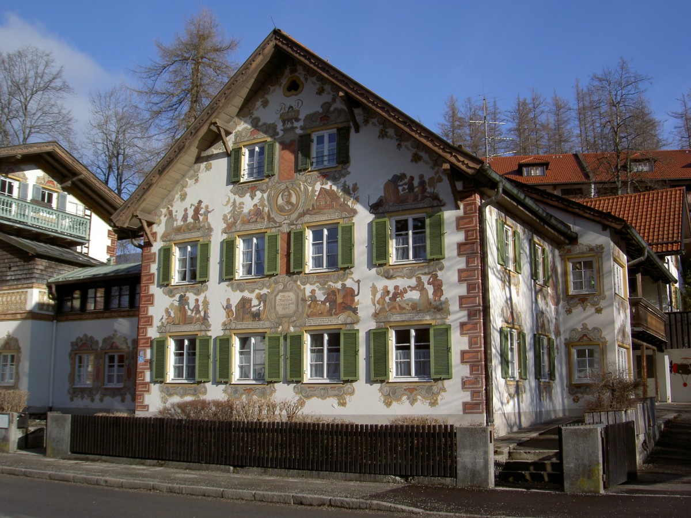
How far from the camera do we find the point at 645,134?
49.7 meters

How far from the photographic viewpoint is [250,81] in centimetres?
2228

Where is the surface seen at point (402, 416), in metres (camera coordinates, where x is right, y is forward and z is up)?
(1.38, 18.47, -3.86)

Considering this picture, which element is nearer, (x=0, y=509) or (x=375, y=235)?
(x=0, y=509)

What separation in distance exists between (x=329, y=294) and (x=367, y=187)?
306 centimetres

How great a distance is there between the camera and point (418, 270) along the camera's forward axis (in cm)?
1933

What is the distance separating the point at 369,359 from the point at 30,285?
15288 mm

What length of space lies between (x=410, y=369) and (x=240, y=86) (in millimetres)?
9678

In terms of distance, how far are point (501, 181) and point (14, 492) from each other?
12678 mm

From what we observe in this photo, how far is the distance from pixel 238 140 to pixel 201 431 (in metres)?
9.89

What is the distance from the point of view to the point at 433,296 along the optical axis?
19.0 meters

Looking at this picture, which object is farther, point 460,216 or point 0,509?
point 460,216

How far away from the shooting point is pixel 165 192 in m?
23.8

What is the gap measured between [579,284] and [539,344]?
4.20 meters

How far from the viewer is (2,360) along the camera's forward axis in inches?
1123

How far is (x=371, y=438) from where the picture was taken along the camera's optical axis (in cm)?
1403

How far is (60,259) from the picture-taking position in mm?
29656

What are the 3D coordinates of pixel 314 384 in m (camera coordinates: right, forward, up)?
(-0.82, 20.16, -3.35)

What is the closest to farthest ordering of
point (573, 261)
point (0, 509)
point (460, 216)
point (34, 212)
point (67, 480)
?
1. point (0, 509)
2. point (67, 480)
3. point (460, 216)
4. point (573, 261)
5. point (34, 212)

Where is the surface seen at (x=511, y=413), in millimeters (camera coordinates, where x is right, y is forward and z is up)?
(4305, 19609, -4006)

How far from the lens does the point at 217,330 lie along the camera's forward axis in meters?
22.0

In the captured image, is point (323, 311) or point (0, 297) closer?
point (323, 311)

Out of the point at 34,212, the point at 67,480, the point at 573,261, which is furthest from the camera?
the point at 34,212
